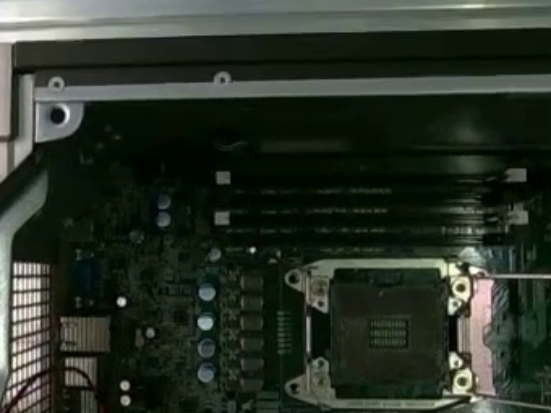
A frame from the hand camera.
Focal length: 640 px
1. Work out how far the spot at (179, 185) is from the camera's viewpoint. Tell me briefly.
About 0.328 m from the camera.
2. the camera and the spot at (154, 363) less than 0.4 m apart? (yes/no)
yes
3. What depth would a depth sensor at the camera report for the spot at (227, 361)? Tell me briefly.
I'd say 0.323 m.
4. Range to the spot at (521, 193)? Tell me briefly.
The depth is 0.326 m.
